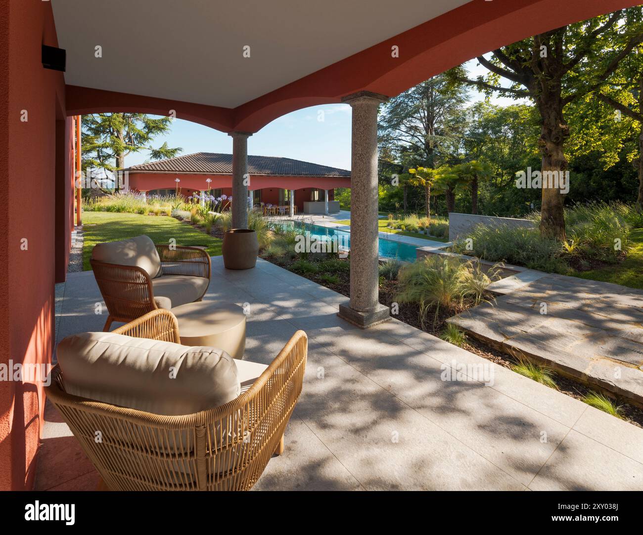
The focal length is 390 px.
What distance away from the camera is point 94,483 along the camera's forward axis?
83.8 inches

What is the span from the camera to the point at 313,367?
3.46 metres

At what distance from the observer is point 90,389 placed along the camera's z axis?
1.61 metres

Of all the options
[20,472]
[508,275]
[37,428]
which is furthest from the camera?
[508,275]

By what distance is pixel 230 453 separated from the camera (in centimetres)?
161

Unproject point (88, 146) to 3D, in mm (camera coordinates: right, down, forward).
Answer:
(-14052, -7317, 23594)

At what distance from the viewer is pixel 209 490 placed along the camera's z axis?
1.61 meters

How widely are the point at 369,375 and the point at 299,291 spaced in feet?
8.92

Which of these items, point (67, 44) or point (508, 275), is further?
point (508, 275)

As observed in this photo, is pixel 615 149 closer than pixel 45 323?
No

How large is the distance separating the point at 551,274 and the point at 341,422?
17.8 feet

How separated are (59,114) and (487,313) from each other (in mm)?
6075

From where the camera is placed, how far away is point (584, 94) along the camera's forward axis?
26.5 ft

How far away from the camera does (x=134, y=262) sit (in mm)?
4176

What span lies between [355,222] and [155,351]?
3.34m

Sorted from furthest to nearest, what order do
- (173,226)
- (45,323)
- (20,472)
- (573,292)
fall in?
1. (173,226)
2. (573,292)
3. (45,323)
4. (20,472)

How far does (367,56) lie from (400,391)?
346 cm

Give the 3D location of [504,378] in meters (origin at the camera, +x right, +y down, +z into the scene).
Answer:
(1.55, 0.95, 3.32)

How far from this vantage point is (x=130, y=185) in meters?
20.2

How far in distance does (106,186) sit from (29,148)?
74.3 feet

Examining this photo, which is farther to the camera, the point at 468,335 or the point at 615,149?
the point at 615,149

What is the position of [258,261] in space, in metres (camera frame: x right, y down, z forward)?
(-1.31, -0.12, 8.10)

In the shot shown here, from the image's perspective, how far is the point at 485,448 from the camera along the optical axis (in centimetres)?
241
